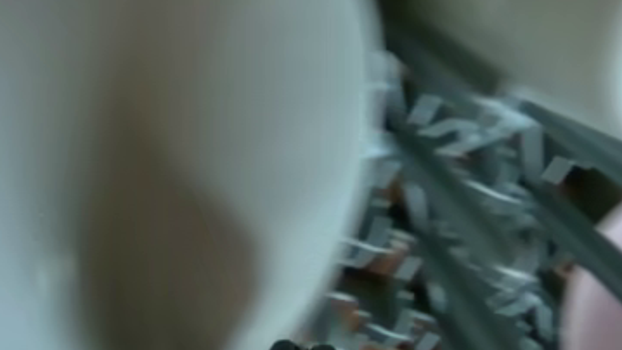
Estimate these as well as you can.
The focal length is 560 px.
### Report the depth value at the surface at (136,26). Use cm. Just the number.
9.7

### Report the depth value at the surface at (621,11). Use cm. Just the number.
8.9

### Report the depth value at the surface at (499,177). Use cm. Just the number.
22.9

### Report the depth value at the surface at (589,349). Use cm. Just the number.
20.4

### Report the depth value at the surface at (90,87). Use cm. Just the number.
9.4

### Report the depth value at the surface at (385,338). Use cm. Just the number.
25.9

